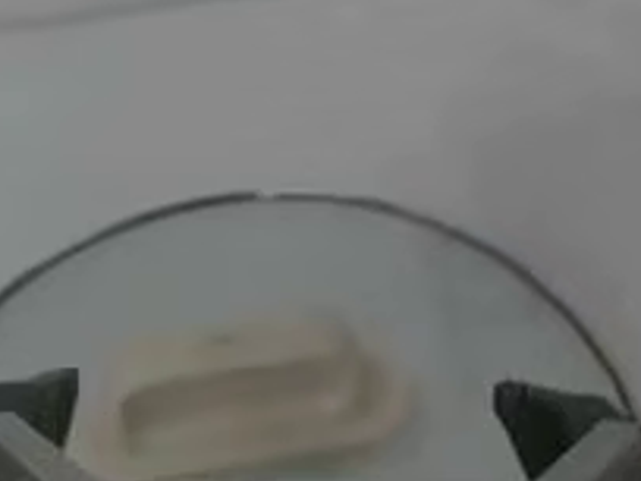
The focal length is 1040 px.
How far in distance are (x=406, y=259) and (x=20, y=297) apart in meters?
0.17

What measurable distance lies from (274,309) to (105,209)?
107 millimetres

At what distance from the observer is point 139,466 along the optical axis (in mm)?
343

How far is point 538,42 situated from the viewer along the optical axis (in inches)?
21.53

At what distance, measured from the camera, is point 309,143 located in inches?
19.68

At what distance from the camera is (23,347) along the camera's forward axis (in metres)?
0.42

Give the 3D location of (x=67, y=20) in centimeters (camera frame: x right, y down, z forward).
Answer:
(-15.1, -13.0, 59.6)

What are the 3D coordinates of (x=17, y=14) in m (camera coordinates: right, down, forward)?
(-0.180, -0.133, 0.589)

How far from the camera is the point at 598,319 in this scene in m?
0.42

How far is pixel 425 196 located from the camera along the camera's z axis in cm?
47.1

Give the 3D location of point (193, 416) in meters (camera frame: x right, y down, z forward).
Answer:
(-0.042, 0.056, 0.340)

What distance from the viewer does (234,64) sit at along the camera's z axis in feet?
1.81

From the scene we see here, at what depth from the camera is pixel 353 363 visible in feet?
1.11

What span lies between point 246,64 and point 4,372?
0.22 metres

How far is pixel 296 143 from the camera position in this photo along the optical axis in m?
0.50

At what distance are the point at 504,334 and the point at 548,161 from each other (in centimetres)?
10.7
